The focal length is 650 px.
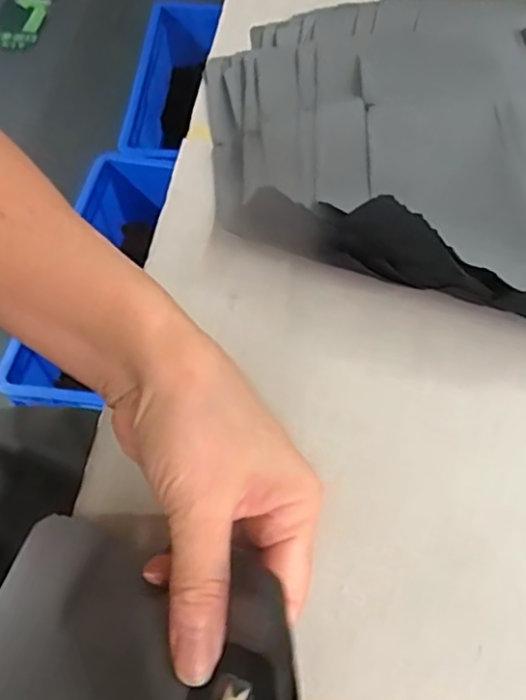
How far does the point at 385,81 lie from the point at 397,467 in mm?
275

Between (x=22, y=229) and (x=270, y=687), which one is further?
(x=22, y=229)

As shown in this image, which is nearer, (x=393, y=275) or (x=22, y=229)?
(x=22, y=229)

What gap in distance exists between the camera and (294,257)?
391 mm

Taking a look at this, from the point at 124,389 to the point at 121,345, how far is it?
0.059 ft

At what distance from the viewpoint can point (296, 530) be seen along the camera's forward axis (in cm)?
25.7

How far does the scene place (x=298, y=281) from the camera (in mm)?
389

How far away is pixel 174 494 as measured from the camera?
9.42 inches

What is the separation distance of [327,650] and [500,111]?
328 millimetres

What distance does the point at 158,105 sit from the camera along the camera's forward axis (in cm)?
151.2

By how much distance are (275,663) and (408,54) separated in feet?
1.36

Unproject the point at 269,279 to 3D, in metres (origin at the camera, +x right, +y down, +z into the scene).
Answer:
(0.006, -0.045, 0.395)

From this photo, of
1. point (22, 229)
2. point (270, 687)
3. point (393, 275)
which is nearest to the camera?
point (270, 687)

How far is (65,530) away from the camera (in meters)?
0.32

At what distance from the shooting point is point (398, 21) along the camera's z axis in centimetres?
49.6

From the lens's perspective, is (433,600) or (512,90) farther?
(512,90)

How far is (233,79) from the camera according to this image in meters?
0.49

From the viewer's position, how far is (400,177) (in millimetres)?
412

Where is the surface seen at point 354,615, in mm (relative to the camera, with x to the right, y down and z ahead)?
(44, 121, 302)

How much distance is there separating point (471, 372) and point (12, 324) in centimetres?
23.9

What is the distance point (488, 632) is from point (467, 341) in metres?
0.15

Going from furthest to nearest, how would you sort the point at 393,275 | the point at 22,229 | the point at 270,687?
1. the point at 393,275
2. the point at 22,229
3. the point at 270,687

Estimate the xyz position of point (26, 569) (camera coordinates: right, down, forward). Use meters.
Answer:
(-0.107, 0.100, 0.315)
